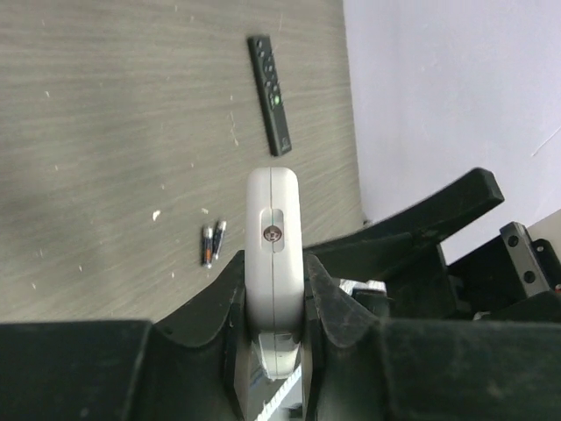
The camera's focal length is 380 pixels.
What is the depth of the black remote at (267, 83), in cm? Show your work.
Actual size ≈ 15.0 cm
Edge pixels: (257, 36), (282, 154)
Apparent size = √((282 - 257)² + (154 - 36)²) = 121 px
Distance from the camera = focal length · actual size / apparent size = 380 · 15.0 / 121 = 47.1 cm
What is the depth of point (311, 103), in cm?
60.6
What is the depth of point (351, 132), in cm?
74.4
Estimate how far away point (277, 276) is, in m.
0.107
